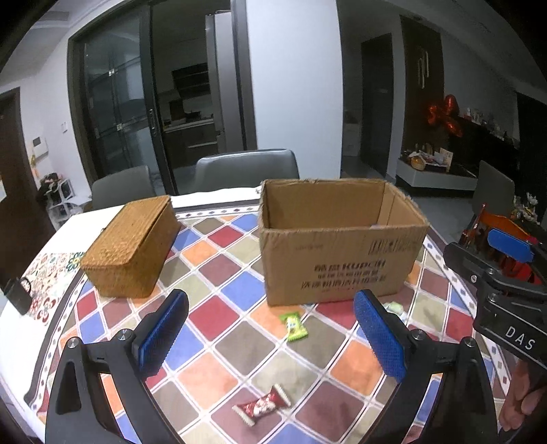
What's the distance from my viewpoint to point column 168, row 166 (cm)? 146.0
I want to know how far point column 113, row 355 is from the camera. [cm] 5.1
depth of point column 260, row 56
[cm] 95.4
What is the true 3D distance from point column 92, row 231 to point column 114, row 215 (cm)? 11.1
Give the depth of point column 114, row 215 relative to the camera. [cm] 63.7
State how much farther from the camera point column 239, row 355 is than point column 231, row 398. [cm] 5.2
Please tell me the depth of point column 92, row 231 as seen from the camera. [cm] 55.6
